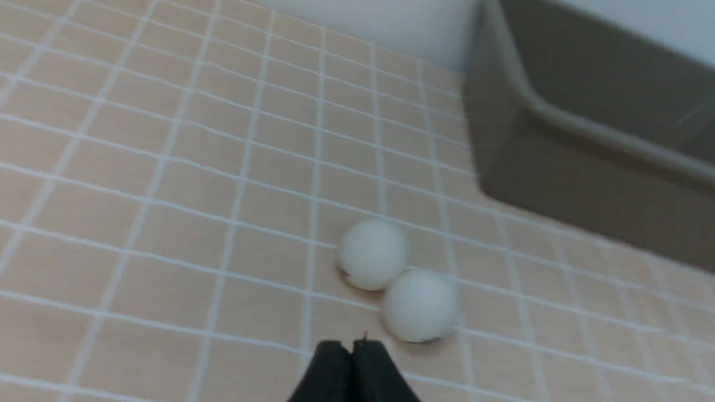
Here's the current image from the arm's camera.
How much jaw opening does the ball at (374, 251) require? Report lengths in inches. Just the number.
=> 1.4
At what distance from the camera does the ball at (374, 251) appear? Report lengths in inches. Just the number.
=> 11.9
